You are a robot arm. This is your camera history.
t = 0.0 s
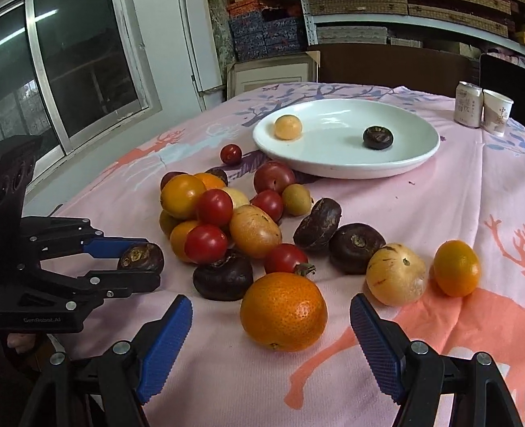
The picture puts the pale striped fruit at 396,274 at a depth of 0.124 metres.
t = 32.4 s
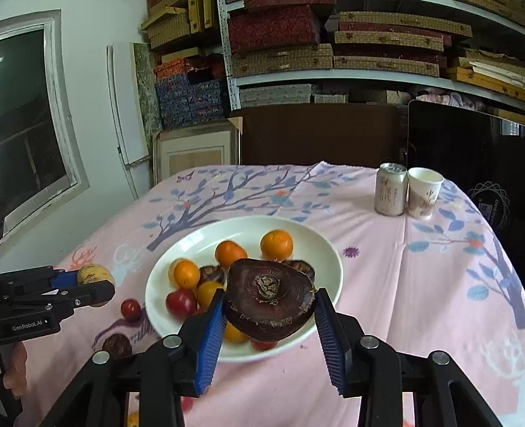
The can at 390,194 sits 0.418 metres from the camera.
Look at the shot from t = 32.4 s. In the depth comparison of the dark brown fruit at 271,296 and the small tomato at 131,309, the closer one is the dark brown fruit.
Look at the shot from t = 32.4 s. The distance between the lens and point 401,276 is 0.294 metres.
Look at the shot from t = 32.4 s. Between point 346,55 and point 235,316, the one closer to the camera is point 235,316.
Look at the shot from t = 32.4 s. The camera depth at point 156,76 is 1.458 metres.
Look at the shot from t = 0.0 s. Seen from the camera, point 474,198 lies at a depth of 0.193 metres.
